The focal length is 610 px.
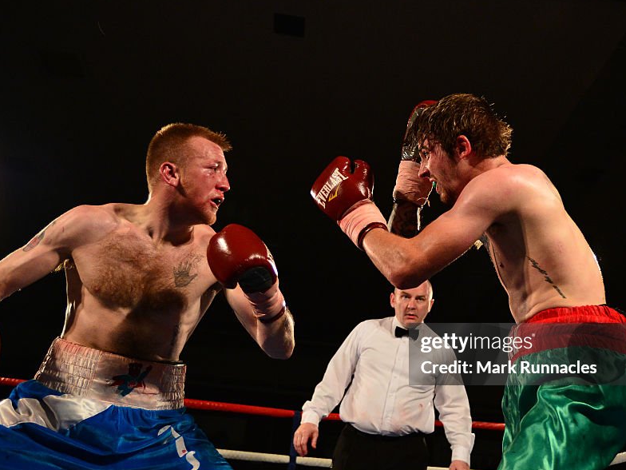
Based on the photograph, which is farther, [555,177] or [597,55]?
[555,177]

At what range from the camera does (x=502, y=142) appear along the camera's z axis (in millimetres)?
1710

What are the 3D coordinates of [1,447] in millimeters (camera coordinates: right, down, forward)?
(-796, 542, 1566)

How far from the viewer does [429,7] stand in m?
4.15

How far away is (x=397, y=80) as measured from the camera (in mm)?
4898

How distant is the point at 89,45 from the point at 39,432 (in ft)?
12.7

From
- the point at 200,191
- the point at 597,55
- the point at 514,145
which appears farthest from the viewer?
the point at 514,145

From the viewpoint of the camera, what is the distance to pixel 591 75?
15.2 feet

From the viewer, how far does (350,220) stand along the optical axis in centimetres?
176

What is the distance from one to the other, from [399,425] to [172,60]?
136 inches

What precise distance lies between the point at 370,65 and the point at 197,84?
1447 mm

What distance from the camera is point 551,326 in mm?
1347

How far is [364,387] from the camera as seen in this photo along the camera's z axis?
2.86m

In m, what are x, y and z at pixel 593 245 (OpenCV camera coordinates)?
(3.41, 0.13, 7.34)

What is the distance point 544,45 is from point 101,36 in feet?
10.7

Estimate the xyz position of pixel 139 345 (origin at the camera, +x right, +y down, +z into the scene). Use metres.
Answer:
(-0.53, 0.34, 1.88)

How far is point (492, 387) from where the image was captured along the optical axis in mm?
10705

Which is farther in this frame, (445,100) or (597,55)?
(597,55)

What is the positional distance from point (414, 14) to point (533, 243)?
3.18 m

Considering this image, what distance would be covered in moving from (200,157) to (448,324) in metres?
7.63

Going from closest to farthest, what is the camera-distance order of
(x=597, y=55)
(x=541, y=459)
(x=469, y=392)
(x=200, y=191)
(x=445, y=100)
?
(x=541, y=459) → (x=445, y=100) → (x=200, y=191) → (x=597, y=55) → (x=469, y=392)

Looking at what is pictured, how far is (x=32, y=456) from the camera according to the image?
62.5 inches
